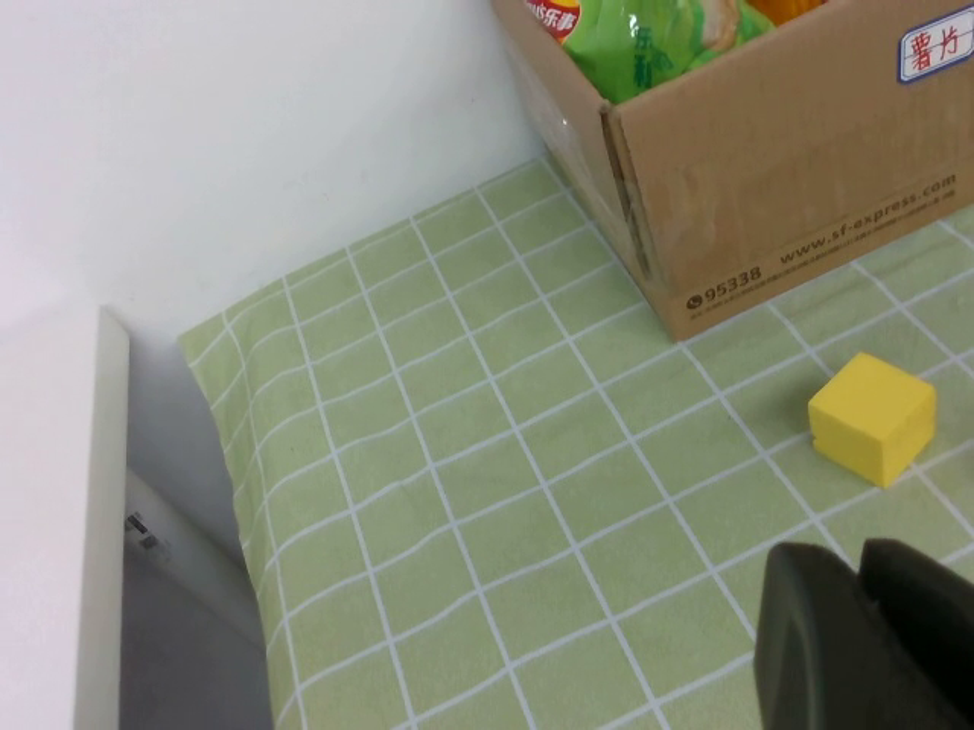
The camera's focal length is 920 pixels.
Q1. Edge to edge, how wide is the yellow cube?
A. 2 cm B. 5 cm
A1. B.

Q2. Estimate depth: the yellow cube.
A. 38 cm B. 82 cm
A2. A.

